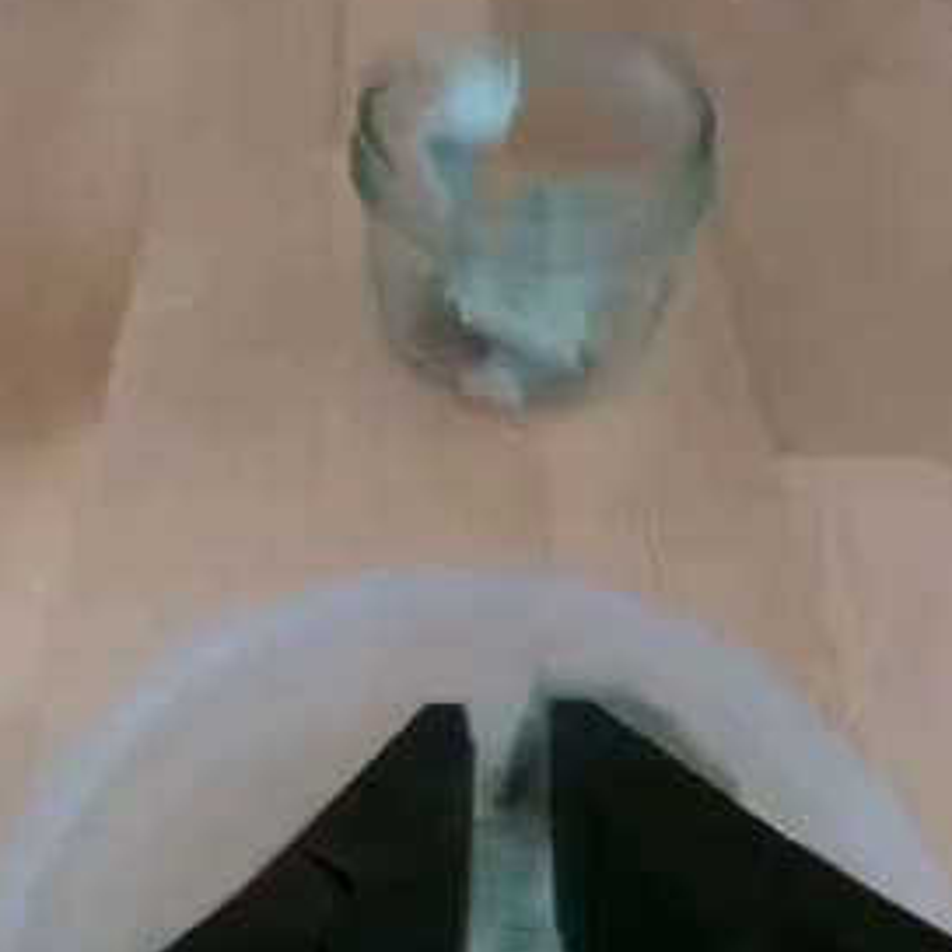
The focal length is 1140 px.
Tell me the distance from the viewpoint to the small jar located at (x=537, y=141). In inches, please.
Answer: 9.3
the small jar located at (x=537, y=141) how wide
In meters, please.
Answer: 0.063
